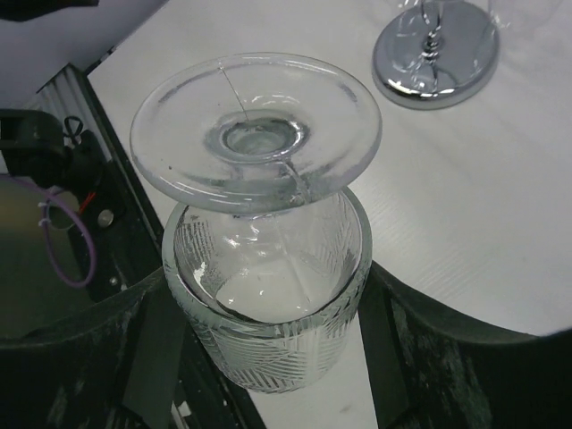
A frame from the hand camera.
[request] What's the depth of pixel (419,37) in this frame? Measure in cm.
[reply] Roughly 42.9cm from the viewpoint.
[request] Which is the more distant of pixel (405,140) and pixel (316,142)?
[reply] Pixel (405,140).
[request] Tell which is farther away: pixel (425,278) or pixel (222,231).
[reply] The more distant is pixel (425,278).
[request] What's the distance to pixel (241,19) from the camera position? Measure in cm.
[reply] Depth: 57.3cm.
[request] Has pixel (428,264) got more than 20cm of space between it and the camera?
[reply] yes
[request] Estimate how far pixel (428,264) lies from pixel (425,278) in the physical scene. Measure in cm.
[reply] Approximately 1.5cm.
